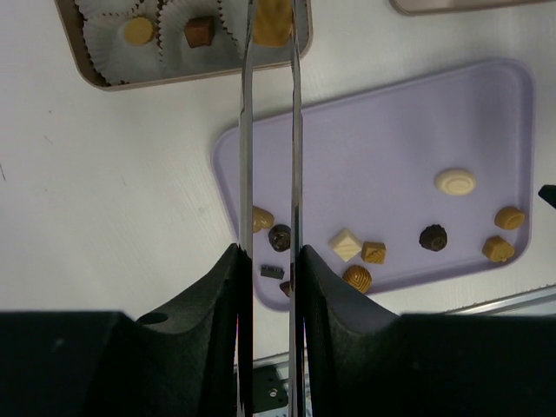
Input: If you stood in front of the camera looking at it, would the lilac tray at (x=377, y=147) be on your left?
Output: yes
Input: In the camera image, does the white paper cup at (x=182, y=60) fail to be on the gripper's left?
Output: no
